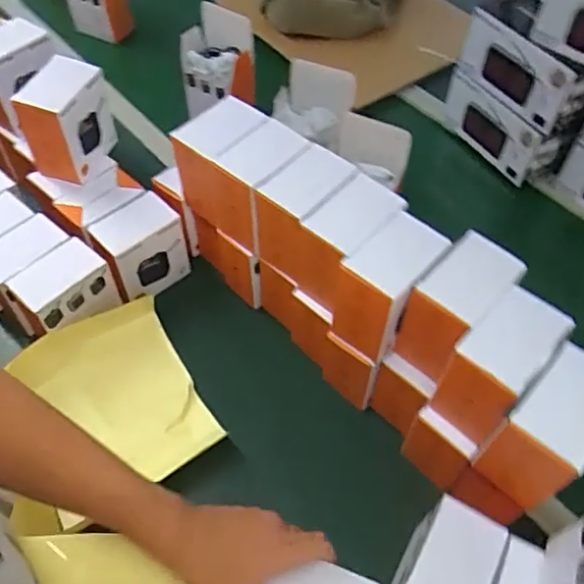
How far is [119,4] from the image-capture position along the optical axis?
1159 mm

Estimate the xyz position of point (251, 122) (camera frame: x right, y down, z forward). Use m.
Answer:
(-0.047, -0.198, 0.669)

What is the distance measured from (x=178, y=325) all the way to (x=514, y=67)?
1.987 ft

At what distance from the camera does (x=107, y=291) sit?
0.718m

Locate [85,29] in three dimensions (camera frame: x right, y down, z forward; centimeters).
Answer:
(-43.1, -54.8, 120.4)

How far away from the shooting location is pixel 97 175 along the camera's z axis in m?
0.776

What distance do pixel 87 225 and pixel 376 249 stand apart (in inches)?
14.98

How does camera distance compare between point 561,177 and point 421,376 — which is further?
point 561,177

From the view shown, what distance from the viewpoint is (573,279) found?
99.1 cm

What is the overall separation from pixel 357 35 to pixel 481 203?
442mm

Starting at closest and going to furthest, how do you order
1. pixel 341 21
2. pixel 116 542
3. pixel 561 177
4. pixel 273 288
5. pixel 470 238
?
pixel 116 542, pixel 470 238, pixel 273 288, pixel 561 177, pixel 341 21

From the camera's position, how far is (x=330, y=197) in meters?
0.594

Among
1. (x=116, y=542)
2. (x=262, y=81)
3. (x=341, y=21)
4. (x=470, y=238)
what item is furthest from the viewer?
(x=262, y=81)

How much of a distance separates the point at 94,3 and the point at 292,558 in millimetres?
1088

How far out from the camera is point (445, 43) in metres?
1.054

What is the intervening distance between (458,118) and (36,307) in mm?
712

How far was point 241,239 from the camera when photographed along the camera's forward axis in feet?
2.243

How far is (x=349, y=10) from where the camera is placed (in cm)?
108.9

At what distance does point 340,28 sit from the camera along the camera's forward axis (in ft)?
3.688

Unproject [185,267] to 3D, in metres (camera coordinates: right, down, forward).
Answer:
(-0.151, -0.035, 0.811)

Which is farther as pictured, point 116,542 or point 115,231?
point 115,231

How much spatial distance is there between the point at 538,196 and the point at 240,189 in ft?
1.779
